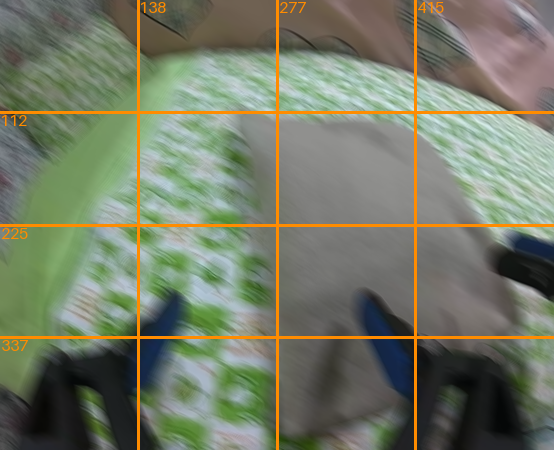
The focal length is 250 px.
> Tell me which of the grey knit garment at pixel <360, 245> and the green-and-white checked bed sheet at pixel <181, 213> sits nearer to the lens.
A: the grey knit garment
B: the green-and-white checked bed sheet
A
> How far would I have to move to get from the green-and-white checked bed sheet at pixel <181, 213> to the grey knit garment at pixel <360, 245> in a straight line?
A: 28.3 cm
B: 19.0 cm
B
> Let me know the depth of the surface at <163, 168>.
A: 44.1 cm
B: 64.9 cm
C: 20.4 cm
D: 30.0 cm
D
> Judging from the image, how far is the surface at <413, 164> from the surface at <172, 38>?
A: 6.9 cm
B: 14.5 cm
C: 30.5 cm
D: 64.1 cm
D
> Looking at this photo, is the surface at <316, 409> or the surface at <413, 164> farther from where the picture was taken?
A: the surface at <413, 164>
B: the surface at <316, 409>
A
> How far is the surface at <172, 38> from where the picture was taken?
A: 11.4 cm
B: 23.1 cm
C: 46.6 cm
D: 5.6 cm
C
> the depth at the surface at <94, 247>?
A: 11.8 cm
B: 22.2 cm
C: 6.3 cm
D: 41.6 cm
B
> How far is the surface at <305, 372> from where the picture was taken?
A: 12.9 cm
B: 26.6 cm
A
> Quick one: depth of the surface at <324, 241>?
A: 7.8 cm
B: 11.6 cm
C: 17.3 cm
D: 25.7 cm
C
